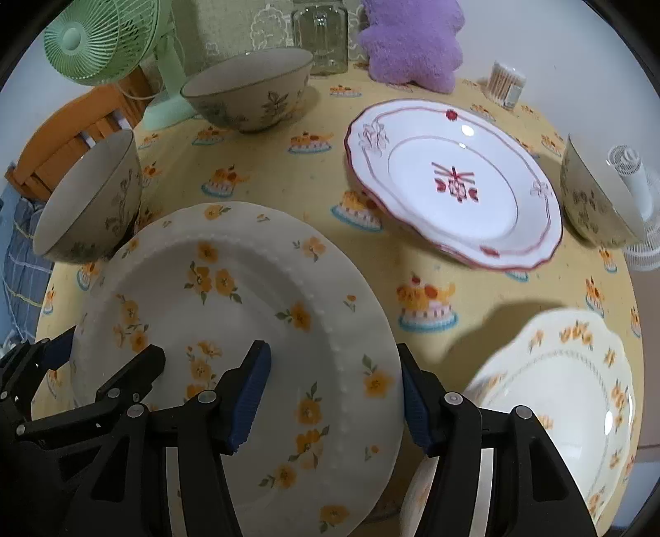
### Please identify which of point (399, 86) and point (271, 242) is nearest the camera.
Point (271, 242) sits closer.

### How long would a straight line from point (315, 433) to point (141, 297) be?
I get 0.13 m.

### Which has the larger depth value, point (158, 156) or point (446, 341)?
The more distant is point (158, 156).

